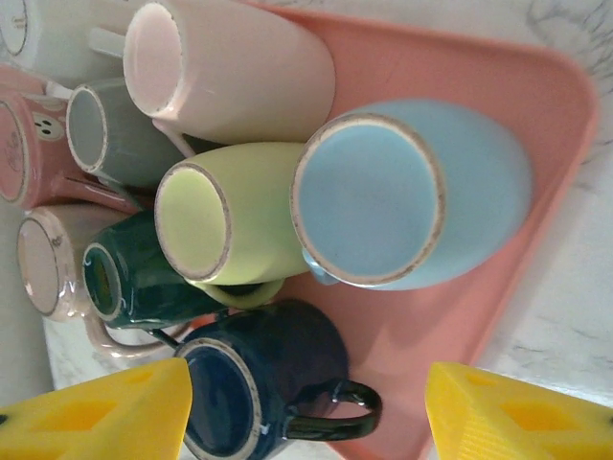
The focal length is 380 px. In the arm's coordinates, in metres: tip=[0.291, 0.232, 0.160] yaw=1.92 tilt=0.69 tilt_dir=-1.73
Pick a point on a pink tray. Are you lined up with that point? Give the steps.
Pink tray: at (536, 86)
Spot straight below the gripper: (462, 274)
Gap right in the picture ≈ 0.031 m
Gap up in the picture ≈ 0.095 m
Picture right, in the arm's axes = (cos(yaw), sin(yaw)) = (cos(1.92), sin(1.92)) = (-0.342, 0.940)
Picture up, in the arm's axes = (-sin(yaw), cos(yaw)) = (-0.940, -0.342)
Move = gap right × picture right + gap up × picture up = 0.031 × (-0.342, 0.940) + 0.095 × (-0.940, -0.342) = (-0.100, -0.003) m
New position = tip + move = (0.291, 0.232) + (-0.100, -0.003) = (0.191, 0.229) m
Length of the move = √((-0.100)² + (-0.003)²) = 0.100 m
Lined up (within 0.02 m)? 0.100 ≥ 0.02, so no
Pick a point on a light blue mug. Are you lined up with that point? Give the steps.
Light blue mug: at (413, 193)
Spot straight below the gripper: (462, 274)
Gap right in the picture ≈ 0.010 m (measured parallel to the ground, though from here the point appears left of the landing spot)
Gap up in the picture ≈ 0.046 m
Picture right, in the arm's axes = (cos(yaw), sin(yaw)) = (cos(1.92), sin(1.92)) = (-0.342, 0.940)
Picture up, in the arm's axes = (-sin(yaw), cos(yaw)) = (-0.940, -0.342)
Move = gap right × picture right + gap up × picture up = 0.010 × (-0.342, 0.940) + 0.046 × (-0.940, -0.342) = (-0.047, -0.006) m
New position = tip + move = (0.291, 0.232) + (-0.047, -0.006) = (0.244, 0.226) m
Length of the move = √((-0.047)² + (-0.006)²) = 0.047 m
Lined up (within 0.02 m)? 0.047 ≥ 0.02, so no
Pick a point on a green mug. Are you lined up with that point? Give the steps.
Green mug: at (220, 206)
Spot straight below the gripper: (462, 274)
Gap right in the picture ≈ -0.076 m
Gap up in the picture ≈ 0.039 m
Picture right, in the arm's axes = (cos(yaw), sin(yaw)) = (cos(1.92), sin(1.92)) = (-0.342, 0.940)
Picture up, in the arm's axes = (-sin(yaw), cos(yaw)) = (-0.940, -0.342)
Move = gap right × picture right + gap up × picture up = -0.076 × (-0.342, 0.940) + 0.039 × (-0.940, -0.342) = (-0.011, -0.085) m
New position = tip + move = (0.291, 0.232) + (-0.011, -0.085) = (0.280, 0.147) m
Length of the move = √((-0.011)² + (-0.085)²) = 0.086 m
Lined up (within 0.02 m)? 0.086 ≥ 0.02, so no
